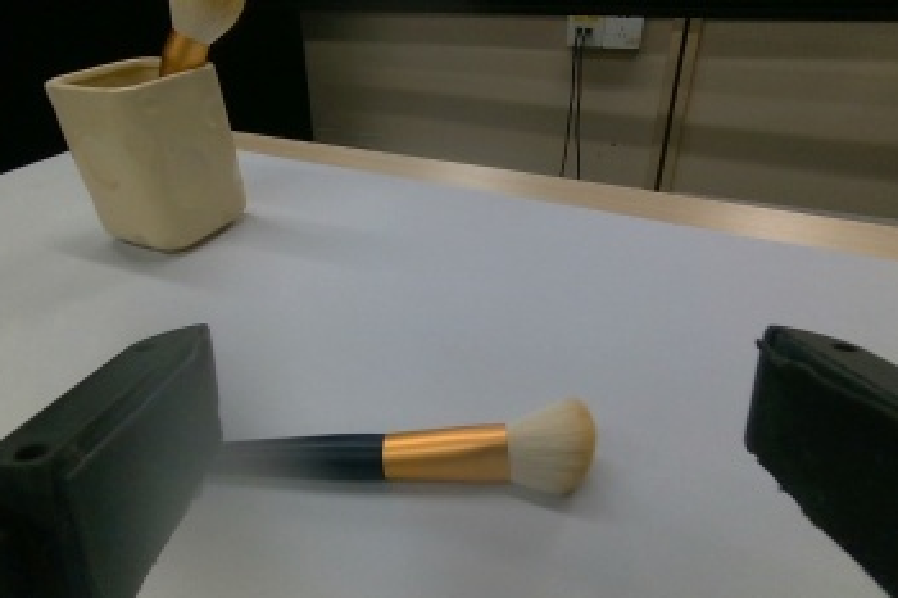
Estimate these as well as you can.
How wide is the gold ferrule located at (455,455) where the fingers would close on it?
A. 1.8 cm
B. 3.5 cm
A. 1.8 cm
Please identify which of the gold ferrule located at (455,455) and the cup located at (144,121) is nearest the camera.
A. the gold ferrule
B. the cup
A. the gold ferrule
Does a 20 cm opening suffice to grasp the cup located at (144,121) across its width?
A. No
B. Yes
B. Yes
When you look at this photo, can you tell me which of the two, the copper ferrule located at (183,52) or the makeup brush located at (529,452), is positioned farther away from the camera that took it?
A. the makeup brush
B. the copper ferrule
B. the copper ferrule
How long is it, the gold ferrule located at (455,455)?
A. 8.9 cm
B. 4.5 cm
B. 4.5 cm
